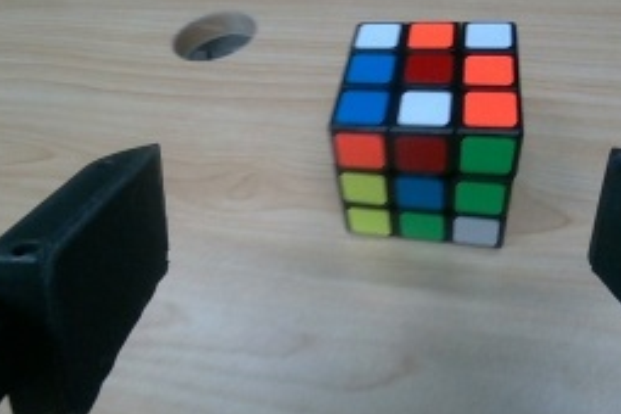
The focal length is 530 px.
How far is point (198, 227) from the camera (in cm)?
21.0
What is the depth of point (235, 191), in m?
0.22
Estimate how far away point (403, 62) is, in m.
0.17
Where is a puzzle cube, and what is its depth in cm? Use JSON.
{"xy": [427, 113], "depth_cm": 15.5}
